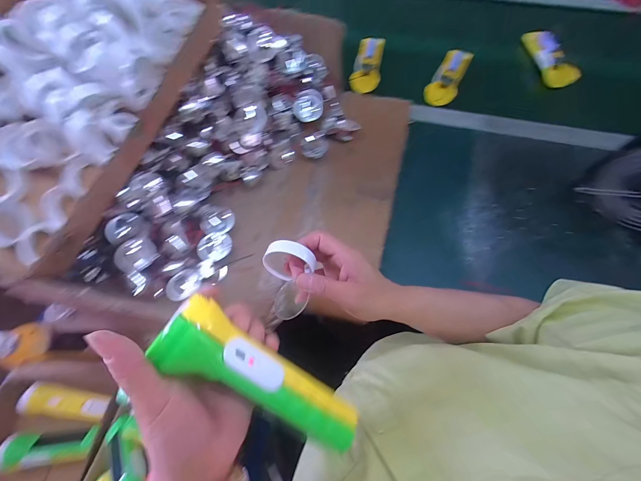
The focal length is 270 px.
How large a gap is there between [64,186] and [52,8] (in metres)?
0.20

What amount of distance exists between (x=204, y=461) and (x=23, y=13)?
49.7 cm

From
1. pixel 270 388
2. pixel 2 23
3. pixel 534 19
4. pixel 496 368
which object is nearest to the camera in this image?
pixel 270 388

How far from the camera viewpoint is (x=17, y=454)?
19.33 inches

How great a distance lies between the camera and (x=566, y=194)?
0.49m

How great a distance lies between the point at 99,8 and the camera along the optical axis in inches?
12.72

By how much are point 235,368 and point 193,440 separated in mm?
51

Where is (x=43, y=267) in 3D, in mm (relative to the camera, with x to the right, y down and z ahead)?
(-318, 31, 315)

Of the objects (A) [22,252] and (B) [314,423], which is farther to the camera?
(A) [22,252]

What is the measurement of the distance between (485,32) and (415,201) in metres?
0.50

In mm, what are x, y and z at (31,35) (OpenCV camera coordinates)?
(-333, -235, 315)

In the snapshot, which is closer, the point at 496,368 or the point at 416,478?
the point at 416,478

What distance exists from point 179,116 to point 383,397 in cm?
44.4

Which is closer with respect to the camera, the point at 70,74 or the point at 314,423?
the point at 314,423

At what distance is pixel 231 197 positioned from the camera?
0.49 meters

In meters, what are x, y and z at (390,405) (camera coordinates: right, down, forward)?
(0.066, 0.155, 0.258)

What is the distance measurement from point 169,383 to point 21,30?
43.8 centimetres

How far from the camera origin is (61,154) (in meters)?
0.35

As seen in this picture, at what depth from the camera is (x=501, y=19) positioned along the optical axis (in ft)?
2.19

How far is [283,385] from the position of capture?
19.5cm

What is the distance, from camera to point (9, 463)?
48.4 centimetres

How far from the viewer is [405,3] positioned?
0.89 m

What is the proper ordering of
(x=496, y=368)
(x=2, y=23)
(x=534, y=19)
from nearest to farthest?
(x=496, y=368)
(x=2, y=23)
(x=534, y=19)
